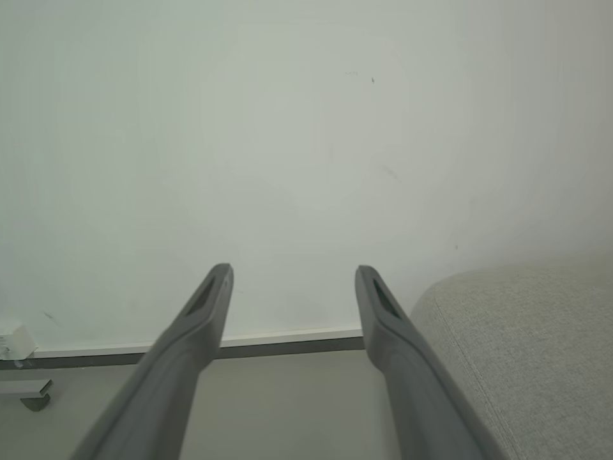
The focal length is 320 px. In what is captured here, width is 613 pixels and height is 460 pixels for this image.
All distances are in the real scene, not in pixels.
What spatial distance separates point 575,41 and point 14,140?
103.8cm

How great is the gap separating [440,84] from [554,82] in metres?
0.187

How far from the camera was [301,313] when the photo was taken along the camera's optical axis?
2.427 ft

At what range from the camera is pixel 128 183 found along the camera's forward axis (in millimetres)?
642

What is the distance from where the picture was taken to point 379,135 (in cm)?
58.3

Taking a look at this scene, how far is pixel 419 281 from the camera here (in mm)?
690

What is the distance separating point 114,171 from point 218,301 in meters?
0.668

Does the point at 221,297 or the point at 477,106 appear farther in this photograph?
the point at 477,106

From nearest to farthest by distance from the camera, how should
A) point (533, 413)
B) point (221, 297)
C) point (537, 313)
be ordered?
point (221, 297)
point (533, 413)
point (537, 313)

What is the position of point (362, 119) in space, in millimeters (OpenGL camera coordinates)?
(98, 196, -575)

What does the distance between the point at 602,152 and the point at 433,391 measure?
0.734 m

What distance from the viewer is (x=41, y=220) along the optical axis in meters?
0.683

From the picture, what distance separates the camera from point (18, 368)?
32.30 inches

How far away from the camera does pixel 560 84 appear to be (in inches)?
21.01

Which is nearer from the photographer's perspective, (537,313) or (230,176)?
(537,313)

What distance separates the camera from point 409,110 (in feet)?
1.853

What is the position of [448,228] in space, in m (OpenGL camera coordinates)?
(0.286, 0.003, -0.640)

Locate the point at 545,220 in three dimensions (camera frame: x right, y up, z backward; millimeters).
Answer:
(472, 18, -622)

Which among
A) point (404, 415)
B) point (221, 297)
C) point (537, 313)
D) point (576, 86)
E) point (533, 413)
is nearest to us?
point (404, 415)

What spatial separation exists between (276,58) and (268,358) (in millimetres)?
666

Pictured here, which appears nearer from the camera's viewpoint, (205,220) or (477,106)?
(477,106)

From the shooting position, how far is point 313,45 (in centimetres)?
53.7

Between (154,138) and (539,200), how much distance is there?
749 mm
